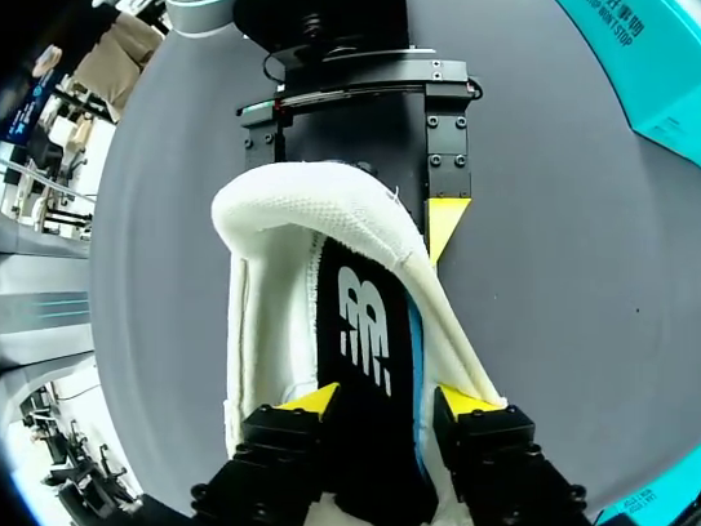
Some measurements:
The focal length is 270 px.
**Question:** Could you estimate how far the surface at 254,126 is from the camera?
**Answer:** Around 13.8 centimetres.

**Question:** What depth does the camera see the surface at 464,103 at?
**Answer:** Around 10.7 centimetres.

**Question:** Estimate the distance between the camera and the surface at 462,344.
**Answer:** Around 8.5 centimetres.

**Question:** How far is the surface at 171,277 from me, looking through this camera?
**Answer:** Around 20.2 centimetres.

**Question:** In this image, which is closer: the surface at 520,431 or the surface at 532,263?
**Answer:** The surface at 520,431.

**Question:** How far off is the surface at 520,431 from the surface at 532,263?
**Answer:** Around 12.0 centimetres.

